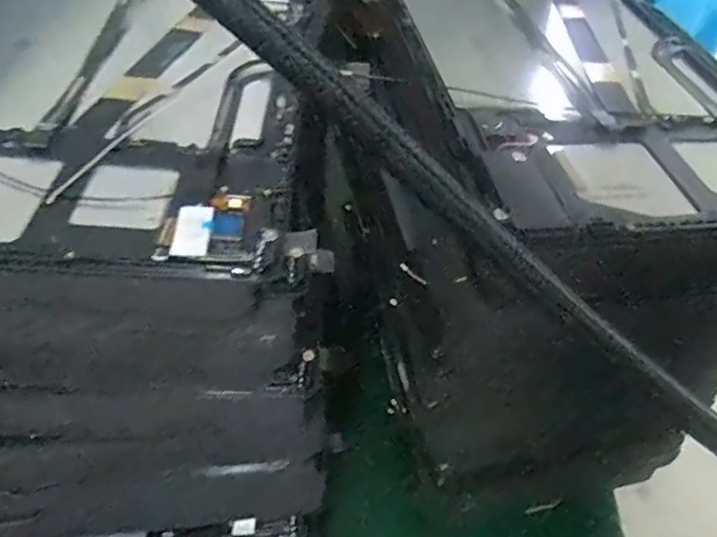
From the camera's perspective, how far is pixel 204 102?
9.83 inches

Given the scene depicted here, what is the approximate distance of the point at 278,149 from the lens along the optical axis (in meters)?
0.232

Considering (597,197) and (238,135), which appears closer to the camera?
(597,197)

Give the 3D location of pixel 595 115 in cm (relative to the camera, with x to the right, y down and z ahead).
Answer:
(9.3, -6.0, 22.6)

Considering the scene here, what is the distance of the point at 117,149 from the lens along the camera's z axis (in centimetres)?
22.2

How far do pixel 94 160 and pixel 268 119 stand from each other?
0.065 metres

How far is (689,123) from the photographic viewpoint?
0.227m

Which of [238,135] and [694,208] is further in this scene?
[238,135]

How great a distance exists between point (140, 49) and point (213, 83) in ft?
0.139

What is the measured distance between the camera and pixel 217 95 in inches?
9.98

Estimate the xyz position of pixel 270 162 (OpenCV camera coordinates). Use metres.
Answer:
(-0.033, -0.040, 0.225)

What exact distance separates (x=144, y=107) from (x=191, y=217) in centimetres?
6.9

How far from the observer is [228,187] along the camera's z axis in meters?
0.213

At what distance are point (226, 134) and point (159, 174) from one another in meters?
0.033

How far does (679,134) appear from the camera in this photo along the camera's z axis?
224 mm

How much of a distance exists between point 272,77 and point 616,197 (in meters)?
0.159

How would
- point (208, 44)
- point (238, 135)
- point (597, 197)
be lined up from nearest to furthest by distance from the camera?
point (597, 197), point (238, 135), point (208, 44)

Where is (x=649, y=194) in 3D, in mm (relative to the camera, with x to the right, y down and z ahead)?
(99, -25, 197)

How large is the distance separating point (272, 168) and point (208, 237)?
0.042 meters

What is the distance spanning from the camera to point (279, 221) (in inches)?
8.19

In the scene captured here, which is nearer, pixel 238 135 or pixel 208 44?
pixel 238 135

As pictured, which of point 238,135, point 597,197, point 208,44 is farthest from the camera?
point 208,44

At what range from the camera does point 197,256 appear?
191 mm
